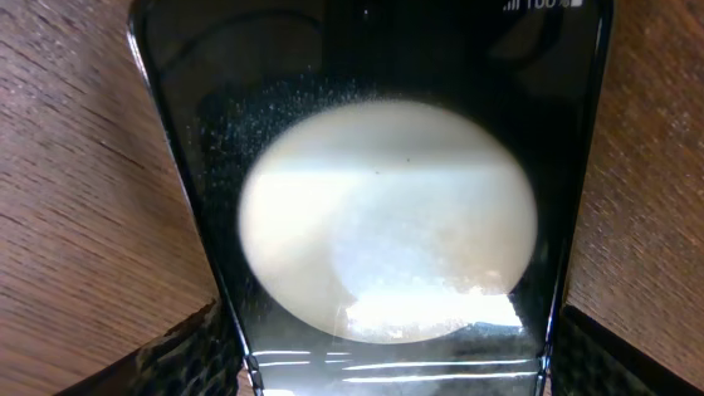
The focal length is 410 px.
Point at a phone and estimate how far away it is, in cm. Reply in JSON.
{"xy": [468, 34], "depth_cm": 6.4}
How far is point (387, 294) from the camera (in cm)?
8.4
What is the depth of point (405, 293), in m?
0.084
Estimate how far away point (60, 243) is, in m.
0.091
